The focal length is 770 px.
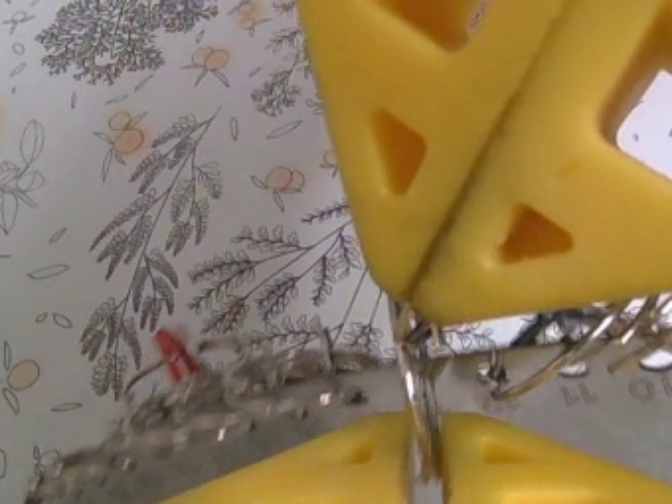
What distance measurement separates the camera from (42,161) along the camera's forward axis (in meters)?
0.288

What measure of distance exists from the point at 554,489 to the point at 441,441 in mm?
14

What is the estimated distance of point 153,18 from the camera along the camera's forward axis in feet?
1.054

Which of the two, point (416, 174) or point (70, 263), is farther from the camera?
point (70, 263)

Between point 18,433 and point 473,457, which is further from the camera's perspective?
point 18,433

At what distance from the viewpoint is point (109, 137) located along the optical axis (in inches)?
11.43

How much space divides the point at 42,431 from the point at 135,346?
0.110 ft

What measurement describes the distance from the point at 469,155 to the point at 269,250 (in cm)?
20.7

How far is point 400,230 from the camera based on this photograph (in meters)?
0.059

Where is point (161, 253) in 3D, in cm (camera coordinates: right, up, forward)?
(-5.7, 0.0, 26.1)

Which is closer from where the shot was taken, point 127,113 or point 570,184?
point 570,184

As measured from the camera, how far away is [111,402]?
9.34 inches

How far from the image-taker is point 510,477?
2.95 inches

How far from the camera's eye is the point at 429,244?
0.059m

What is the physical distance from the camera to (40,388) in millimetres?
242

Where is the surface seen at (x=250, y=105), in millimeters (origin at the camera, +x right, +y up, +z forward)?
(-32, 55, 290)

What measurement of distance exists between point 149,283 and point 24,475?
0.209 ft

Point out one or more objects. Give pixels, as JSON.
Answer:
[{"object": "keyring", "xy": [220, 386]}]
